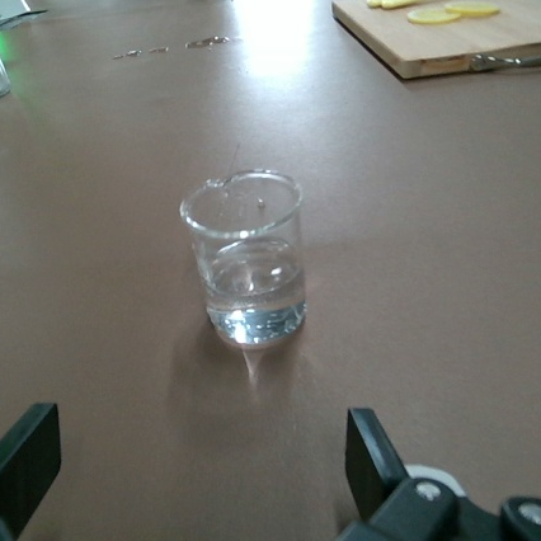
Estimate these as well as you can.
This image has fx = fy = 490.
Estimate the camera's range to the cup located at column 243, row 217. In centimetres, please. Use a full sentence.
The cup located at column 243, row 217 has a depth from the camera of 20.6 cm.
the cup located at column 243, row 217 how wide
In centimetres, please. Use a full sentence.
A grasp on the cup located at column 243, row 217 requires a jaw opening of about 4.3 cm.
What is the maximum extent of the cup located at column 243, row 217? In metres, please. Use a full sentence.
At full length, the cup located at column 243, row 217 measures close to 0.073 m.
